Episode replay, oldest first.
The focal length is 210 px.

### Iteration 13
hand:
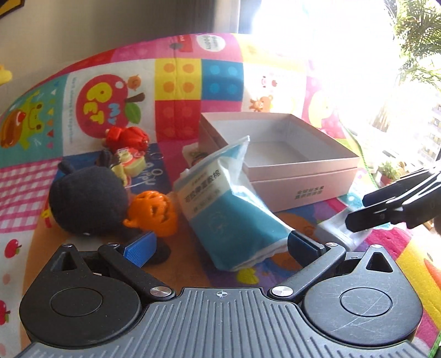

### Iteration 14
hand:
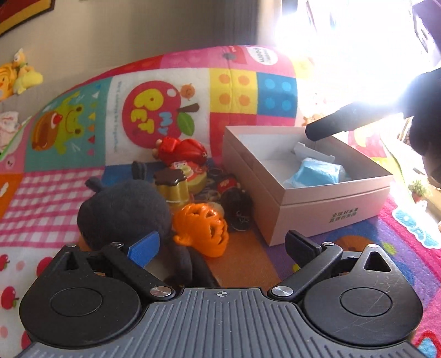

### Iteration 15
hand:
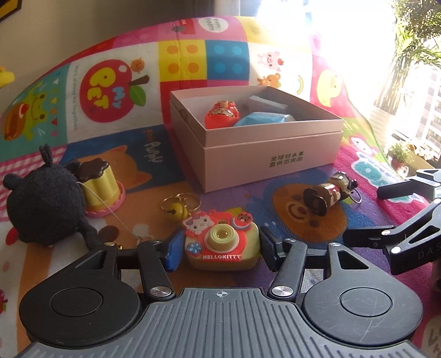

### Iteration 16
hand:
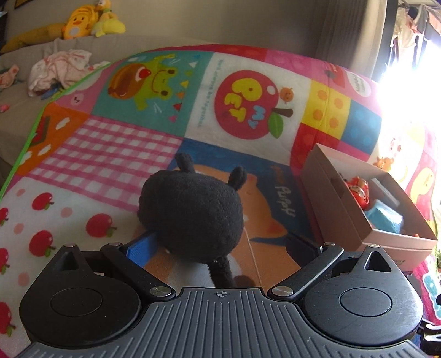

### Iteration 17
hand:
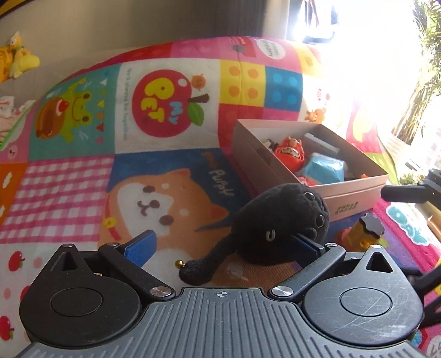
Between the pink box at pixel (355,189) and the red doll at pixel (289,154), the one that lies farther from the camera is the red doll.
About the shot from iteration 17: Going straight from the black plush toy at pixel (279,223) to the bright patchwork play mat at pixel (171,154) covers two hundred sixty-six millimetres.
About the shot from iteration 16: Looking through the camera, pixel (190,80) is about three hundred forty-two millimetres away.
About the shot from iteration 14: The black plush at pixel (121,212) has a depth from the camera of one hundred forty-nine millimetres.
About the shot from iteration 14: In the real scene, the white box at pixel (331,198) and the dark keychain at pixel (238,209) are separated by one hundred one millimetres, point to point.
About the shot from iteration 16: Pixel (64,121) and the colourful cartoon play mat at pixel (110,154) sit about one hundred fifty-seven millimetres from each other.
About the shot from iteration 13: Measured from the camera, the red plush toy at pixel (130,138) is three hundred nine millimetres away.
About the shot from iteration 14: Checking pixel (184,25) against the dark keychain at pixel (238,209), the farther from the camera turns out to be pixel (184,25).
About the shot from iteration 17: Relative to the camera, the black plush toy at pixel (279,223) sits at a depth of one hundred thirty-six millimetres.
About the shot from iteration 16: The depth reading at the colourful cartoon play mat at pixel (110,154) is two hundred seventy-one millimetres.
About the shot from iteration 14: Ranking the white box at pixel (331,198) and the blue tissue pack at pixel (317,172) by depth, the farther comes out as the blue tissue pack.
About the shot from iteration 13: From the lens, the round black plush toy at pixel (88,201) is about one hundred sixty-five millimetres away.
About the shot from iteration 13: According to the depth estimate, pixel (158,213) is one hundred eighty millimetres from the camera.
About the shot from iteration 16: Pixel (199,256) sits one hundred thirty-eight millimetres from the camera.
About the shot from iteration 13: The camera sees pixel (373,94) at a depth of one thousand two hundred seventy-one millimetres.
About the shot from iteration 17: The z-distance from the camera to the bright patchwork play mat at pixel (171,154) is three hundred fifty-six millimetres.
